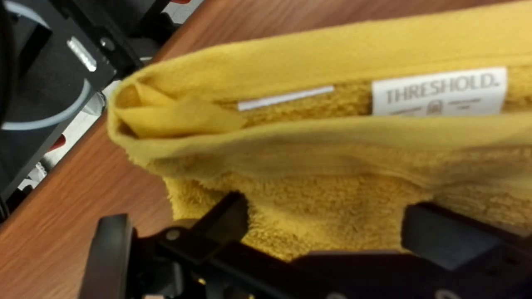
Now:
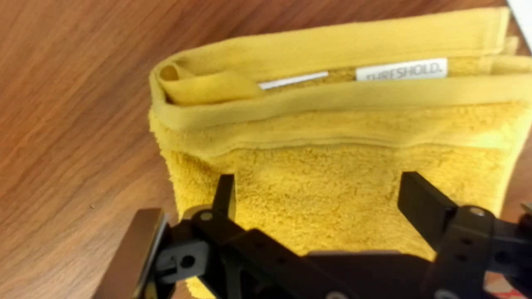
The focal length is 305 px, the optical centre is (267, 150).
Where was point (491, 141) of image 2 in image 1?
out of view
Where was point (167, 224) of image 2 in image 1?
on the gripper
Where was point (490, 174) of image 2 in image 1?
out of view
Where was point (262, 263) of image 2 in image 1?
on the gripper
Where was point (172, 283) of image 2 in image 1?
on the gripper
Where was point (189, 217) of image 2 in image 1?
on the gripper
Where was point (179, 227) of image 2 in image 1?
on the gripper
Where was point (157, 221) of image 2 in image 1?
on the gripper
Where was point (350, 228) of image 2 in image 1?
out of view
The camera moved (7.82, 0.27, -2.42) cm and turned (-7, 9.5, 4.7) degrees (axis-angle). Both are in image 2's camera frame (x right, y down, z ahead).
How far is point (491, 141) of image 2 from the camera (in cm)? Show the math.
Same point in image 1: out of view, so can't triangulate
Estimated depth ≈ 15.7 cm
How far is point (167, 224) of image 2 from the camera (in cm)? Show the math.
Same point in image 1: it moves with the camera, so can't triangulate
Estimated depth ≈ 11.1 cm
